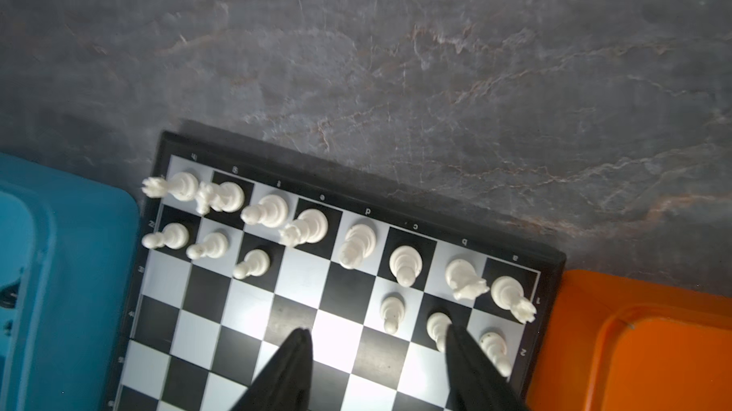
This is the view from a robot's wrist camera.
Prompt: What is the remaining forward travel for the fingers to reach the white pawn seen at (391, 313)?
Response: 5.1 cm

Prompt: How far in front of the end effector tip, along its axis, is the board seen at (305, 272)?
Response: 7.5 cm

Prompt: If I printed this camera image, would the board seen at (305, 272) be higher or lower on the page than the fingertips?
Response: higher

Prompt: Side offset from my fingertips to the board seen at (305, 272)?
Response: left by 4.6 cm

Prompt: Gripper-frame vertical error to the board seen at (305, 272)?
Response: down by 4.1 cm

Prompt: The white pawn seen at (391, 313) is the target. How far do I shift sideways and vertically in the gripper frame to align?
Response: right by 1.0 cm and down by 5.0 cm

